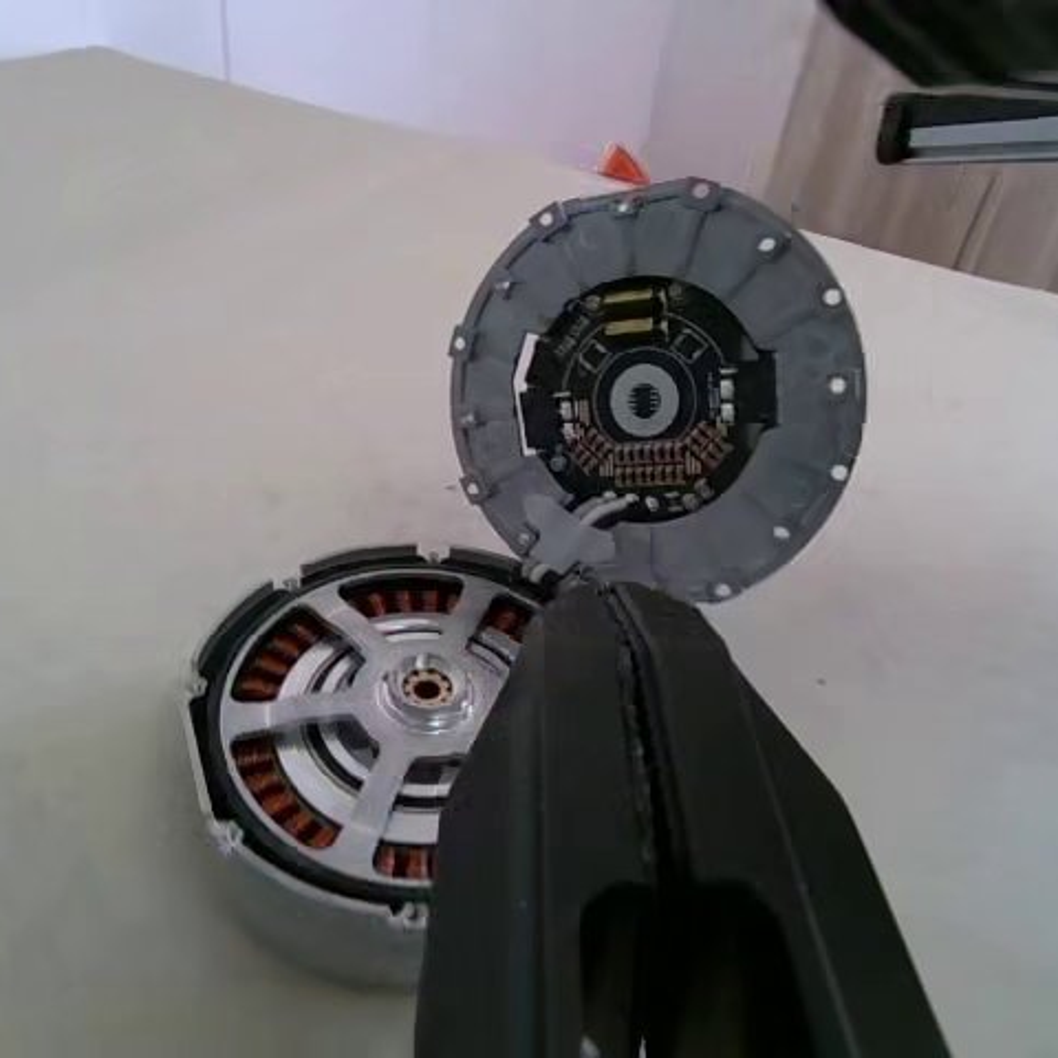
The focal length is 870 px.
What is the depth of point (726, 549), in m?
0.17
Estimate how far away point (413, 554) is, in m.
0.18
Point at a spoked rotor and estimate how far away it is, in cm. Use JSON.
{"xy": [402, 688], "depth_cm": 16.1}
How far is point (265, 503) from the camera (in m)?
0.25
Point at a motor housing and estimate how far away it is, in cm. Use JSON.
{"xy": [281, 893], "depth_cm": 13.8}
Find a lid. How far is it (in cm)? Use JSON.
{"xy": [772, 329], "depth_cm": 15.5}
